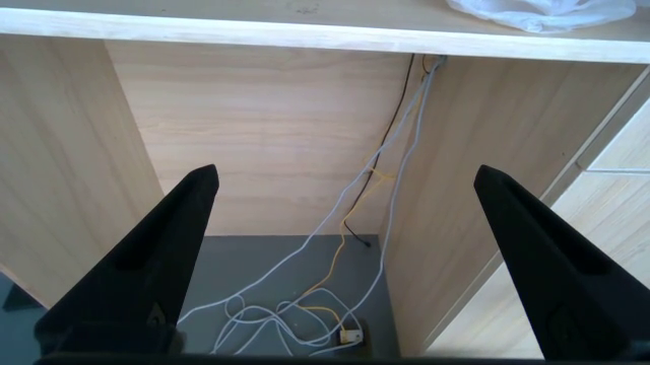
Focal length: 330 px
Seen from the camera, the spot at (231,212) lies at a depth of 112.6 centimetres.
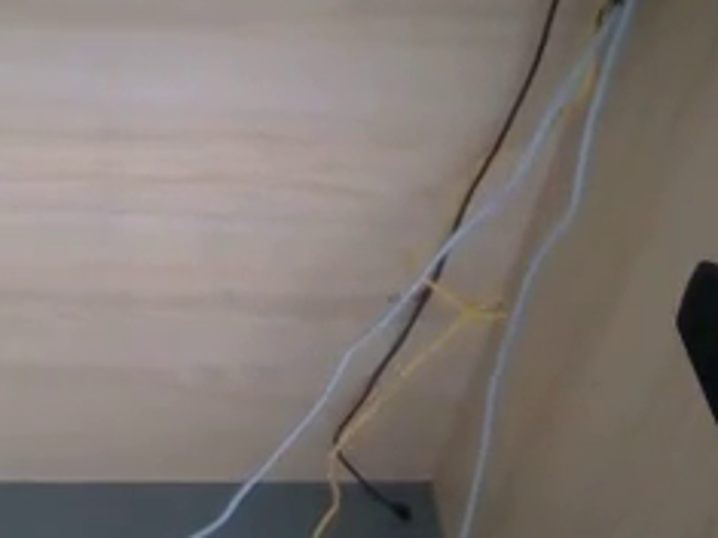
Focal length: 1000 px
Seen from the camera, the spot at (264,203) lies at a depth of 95.3 centimetres.
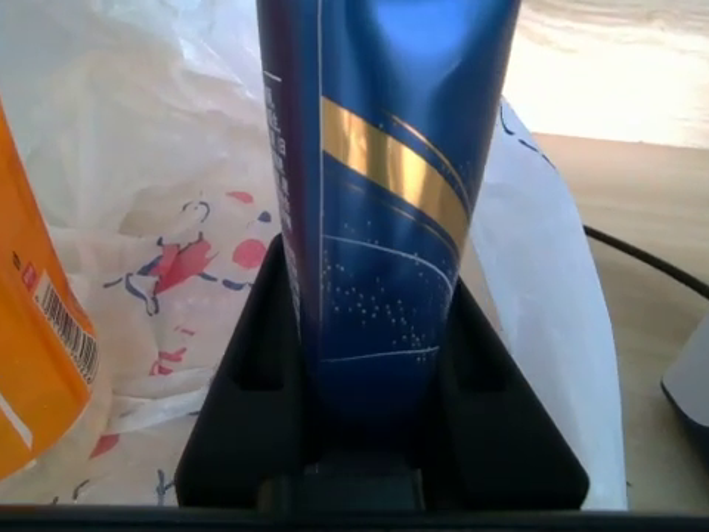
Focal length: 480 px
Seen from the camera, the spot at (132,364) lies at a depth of 15.0 centimetres.
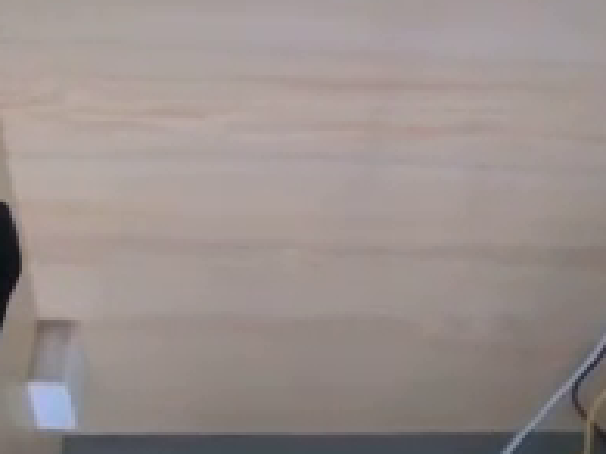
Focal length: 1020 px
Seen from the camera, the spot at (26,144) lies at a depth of 90.0 centimetres.
